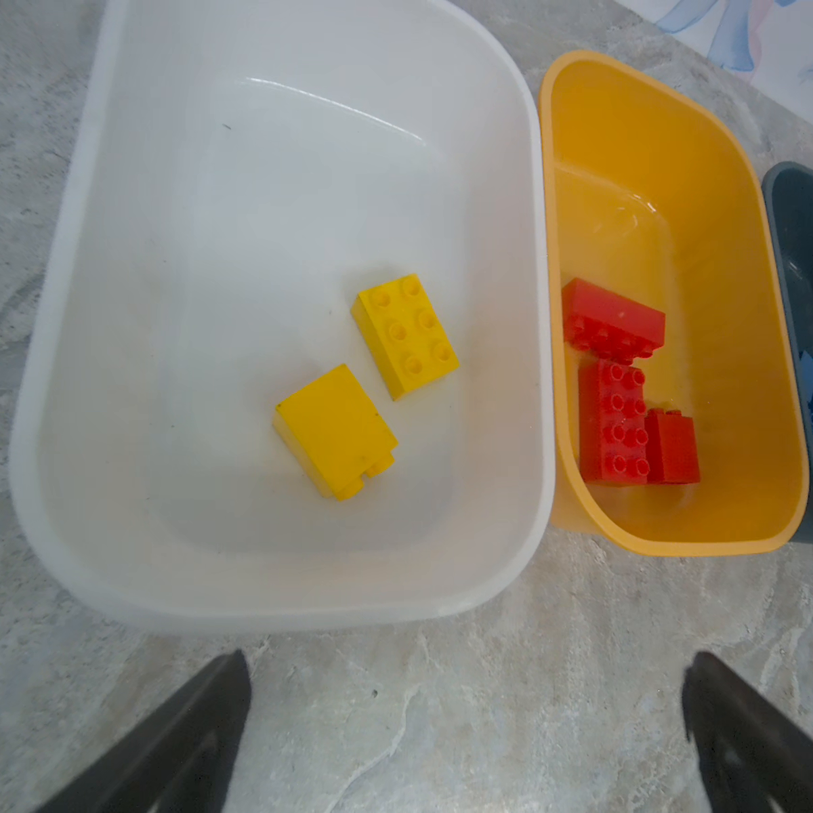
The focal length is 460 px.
Query: left or right: which way must the yellow-orange tub at x=658, y=227 shift to be centred horizontally in the frame?
1: left
2: right
Result: 1
Query: In the wrist camera image, does the yellow-orange tub at x=658, y=227 need to be moved right or left to be at the white container at x=306, y=154?
1: right
2: left
Result: 2
Query: would the yellow-orange tub at x=658, y=227 travel farther from the camera or closer to it on its way to the yellow brick at x=396, y=317?
1: farther
2: closer
Result: 2
Query: Does the yellow brick at x=396, y=317 measure under 2 cm across?
1: Yes
2: No
Result: 2
Query: Would a person carrying the yellow brick at x=396, y=317 over to the yellow-orange tub at x=658, y=227 have to move it toward the right or the left side of the photo?
1: right
2: left
Result: 1
Query: In screen terms, is the white container at x=306, y=154 up or down from the yellow brick at x=396, y=317?
1: up
2: down
Result: 1
